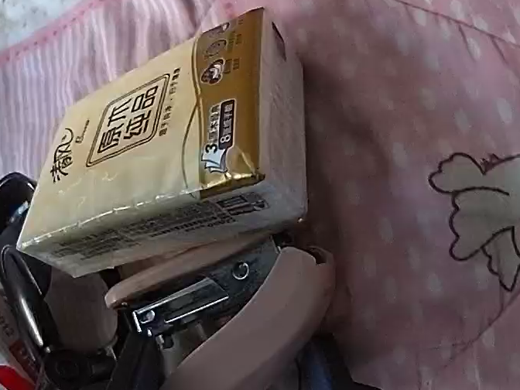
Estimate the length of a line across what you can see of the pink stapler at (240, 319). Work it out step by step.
Actual span ≈ 3.7 cm
Edge pixels: (200, 247), (274, 381)
Apparent span = sqrt((274 - 200)^2 + (381 - 247)^2) = 153 px
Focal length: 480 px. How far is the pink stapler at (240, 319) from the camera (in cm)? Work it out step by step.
Distance = focal length * actual span / apparent span = 480 * 3.7 / 153 = 11.6 cm
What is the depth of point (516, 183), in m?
0.098
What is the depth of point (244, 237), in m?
0.112
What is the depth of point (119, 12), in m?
0.160
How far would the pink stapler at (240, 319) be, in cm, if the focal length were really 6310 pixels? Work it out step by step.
Distance = focal length * actual span / apparent span = 6310 * 3.7 / 153 = 152.6 cm
